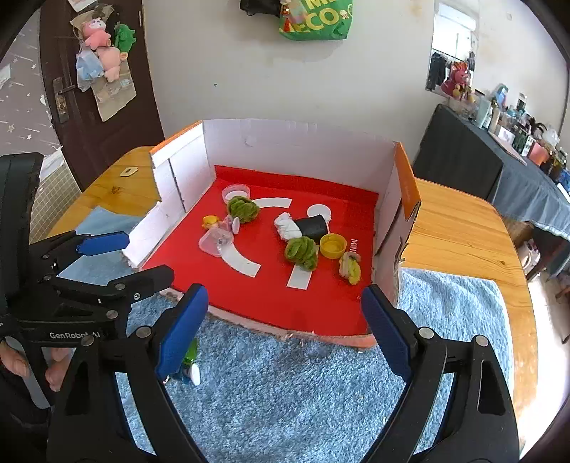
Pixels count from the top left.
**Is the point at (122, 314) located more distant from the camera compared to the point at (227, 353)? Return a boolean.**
False

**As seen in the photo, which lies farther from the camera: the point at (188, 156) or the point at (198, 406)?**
The point at (188, 156).

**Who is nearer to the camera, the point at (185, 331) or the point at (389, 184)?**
The point at (185, 331).

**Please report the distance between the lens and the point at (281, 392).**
About 5.8in.

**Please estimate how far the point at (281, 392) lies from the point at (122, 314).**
About 5.5in.

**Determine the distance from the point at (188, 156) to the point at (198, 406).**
About 11.9in.

